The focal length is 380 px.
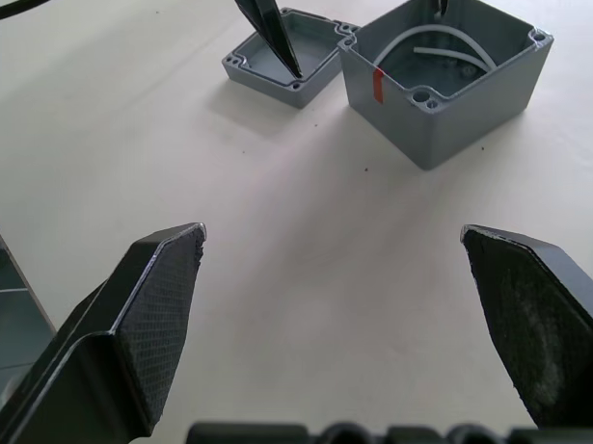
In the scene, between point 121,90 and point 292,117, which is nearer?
point 292,117

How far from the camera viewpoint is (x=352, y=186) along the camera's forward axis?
20.6 cm

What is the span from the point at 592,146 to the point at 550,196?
0.123 ft

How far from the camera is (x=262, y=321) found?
0.578 feet

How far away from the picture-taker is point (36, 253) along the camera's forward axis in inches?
9.41

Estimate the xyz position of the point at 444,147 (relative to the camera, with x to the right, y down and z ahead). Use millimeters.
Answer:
(75, -37, 190)

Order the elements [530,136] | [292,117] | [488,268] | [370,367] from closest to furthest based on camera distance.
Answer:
[488,268] < [370,367] < [530,136] < [292,117]

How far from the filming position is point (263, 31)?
21.2 cm

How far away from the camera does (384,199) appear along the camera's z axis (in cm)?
19.6

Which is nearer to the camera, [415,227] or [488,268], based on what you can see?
[488,268]

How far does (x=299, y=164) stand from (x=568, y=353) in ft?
0.578

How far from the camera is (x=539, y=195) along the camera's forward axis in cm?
17.7

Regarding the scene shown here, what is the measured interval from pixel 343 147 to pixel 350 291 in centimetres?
9.0

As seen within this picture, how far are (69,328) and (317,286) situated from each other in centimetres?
12.8

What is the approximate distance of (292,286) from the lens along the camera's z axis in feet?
0.598

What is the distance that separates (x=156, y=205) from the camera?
0.772ft

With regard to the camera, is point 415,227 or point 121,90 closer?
point 415,227

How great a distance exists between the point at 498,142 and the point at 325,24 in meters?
0.149

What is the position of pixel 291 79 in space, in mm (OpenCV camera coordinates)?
(-4, -98, 257)

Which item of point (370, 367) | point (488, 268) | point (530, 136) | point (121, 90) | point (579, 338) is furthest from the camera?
point (121, 90)

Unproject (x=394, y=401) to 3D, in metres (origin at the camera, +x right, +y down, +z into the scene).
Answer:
(0.038, 0.069, 0.145)

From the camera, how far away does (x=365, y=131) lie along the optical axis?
0.224 meters

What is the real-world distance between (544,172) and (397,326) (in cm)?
10.6
